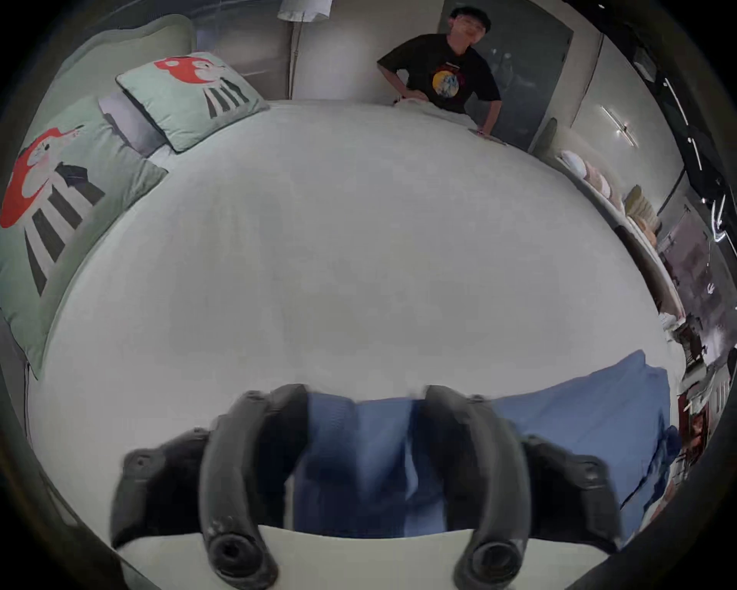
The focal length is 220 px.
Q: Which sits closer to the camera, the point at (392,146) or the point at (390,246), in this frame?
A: point at (390,246)
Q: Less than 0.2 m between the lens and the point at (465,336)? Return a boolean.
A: true
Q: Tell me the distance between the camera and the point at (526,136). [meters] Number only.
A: 1.678
